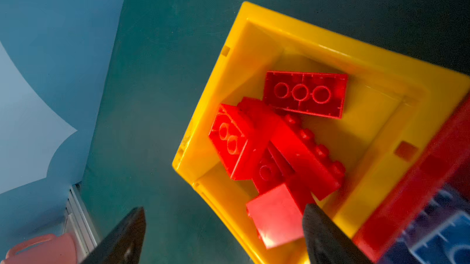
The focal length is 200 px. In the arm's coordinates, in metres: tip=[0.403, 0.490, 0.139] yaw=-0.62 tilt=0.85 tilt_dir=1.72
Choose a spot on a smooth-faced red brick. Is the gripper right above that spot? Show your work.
Smooth-faced red brick: at (277, 222)
Going straight down, the gripper lands at: (273, 182)
Error right in the picture ≈ 0.011 m
Error up in the picture ≈ -0.018 m
Picture right, in the arm's axes = (cos(yaw), sin(yaw)) = (cos(-0.62), sin(-0.62)) = (0.814, -0.581)
Picture up, in the arm's axes = (-sin(yaw), cos(yaw)) = (0.581, 0.814)
Move = error right × picture right + error up × picture up = 0.011 × (0.814, -0.581) + (-0.018) × (0.581, 0.814) = (-0.002, -0.021) m
Target = tip + move = (0.403, 0.490) + (-0.002, -0.021) = (0.401, 0.469) m
Distance to move = √((-0.002)² + (-0.021)²) = 0.021 m
Lined up (within 0.02 m)? 0.021 ≥ 0.02, so no
